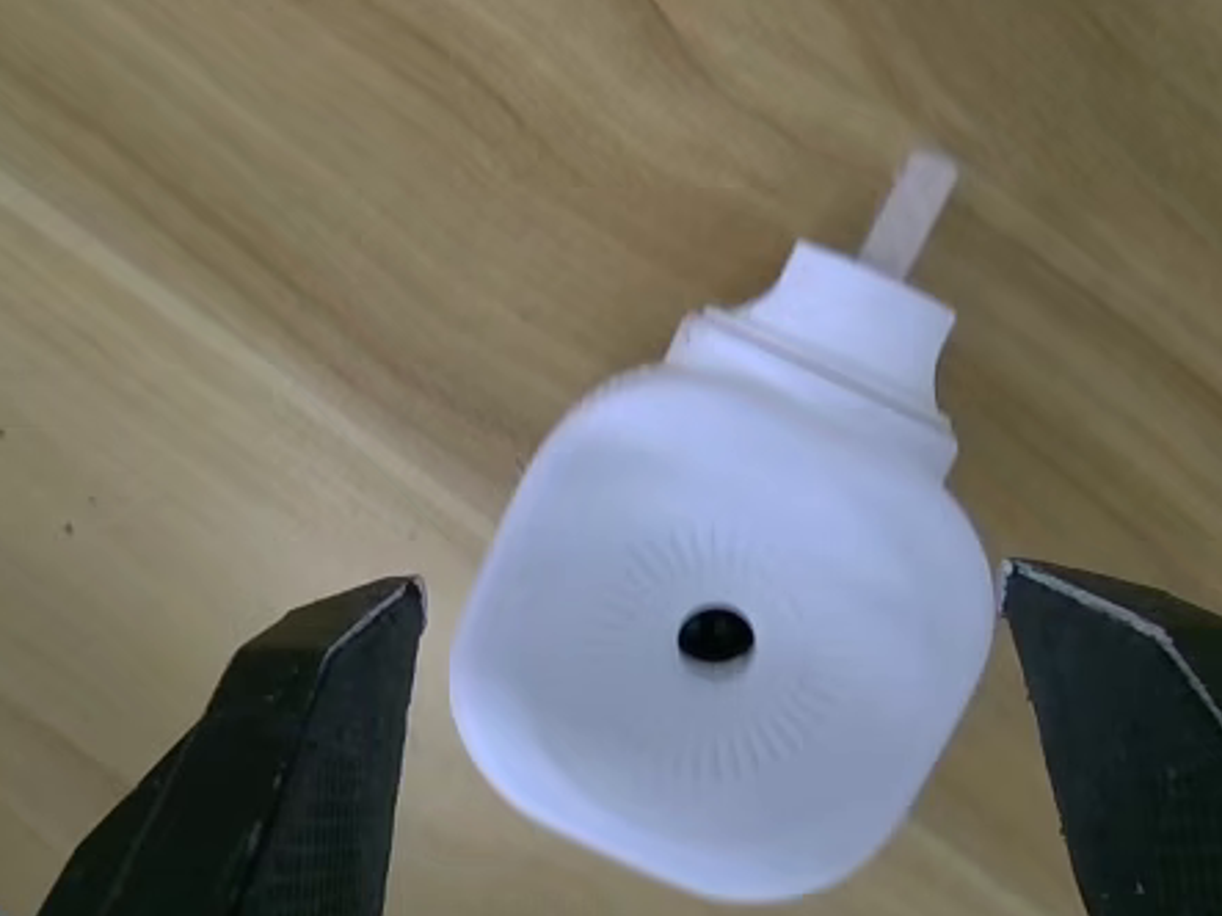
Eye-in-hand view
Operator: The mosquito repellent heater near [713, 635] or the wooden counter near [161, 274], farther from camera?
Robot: I think the wooden counter.
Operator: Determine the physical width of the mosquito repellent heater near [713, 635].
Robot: My estimate is 4.5 cm.
